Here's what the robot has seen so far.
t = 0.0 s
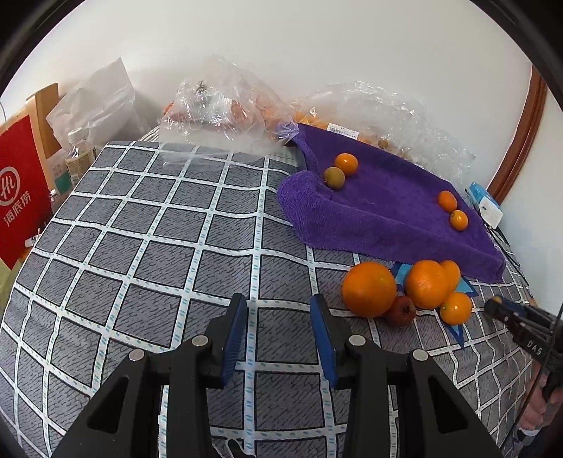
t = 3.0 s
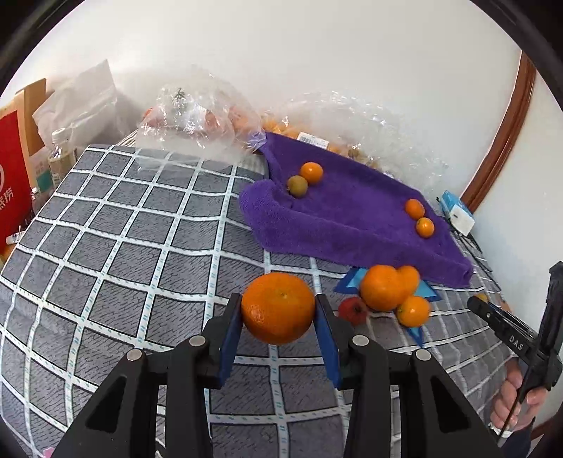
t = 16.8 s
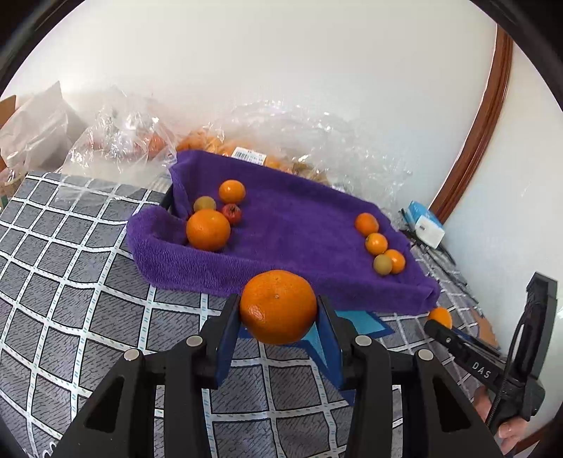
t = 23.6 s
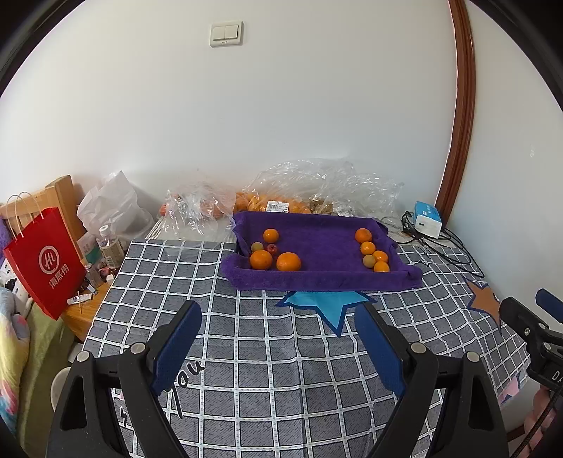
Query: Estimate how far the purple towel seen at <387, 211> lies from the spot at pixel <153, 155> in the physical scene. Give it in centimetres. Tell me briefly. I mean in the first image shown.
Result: I get 27.7 cm.
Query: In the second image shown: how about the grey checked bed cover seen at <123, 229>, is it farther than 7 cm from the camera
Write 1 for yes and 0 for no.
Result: 1
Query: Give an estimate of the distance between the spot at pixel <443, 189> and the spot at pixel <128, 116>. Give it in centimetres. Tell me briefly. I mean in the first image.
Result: roughly 63.9 cm
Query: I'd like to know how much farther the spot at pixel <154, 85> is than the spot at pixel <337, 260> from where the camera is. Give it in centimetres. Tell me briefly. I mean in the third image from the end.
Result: The spot at pixel <154, 85> is 13.6 cm farther back.
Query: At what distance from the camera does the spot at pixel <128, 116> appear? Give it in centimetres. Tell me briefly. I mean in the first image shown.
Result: That's 29.8 cm.
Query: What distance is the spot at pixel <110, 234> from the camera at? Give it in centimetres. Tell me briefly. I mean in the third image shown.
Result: It's roughly 15.7 cm from the lens.
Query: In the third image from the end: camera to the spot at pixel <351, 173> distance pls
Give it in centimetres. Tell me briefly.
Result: About 34.4 cm.
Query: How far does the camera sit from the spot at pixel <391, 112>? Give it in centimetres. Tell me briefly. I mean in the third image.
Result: Around 41.0 cm.
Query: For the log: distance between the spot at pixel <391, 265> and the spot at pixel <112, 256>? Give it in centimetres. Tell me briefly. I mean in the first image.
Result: Looks like 22.8 cm.
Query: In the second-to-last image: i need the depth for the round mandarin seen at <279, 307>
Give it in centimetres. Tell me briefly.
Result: It's roughly 10.3 cm from the lens.
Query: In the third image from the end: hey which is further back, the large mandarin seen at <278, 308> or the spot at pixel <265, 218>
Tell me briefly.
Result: The spot at pixel <265, 218> is more distant.
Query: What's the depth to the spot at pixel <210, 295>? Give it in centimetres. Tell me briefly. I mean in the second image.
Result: Maybe 13.8 cm.
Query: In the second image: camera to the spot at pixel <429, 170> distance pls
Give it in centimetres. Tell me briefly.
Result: Approximately 41.4 cm.
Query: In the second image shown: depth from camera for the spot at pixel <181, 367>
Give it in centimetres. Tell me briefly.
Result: That's 6.0 cm.
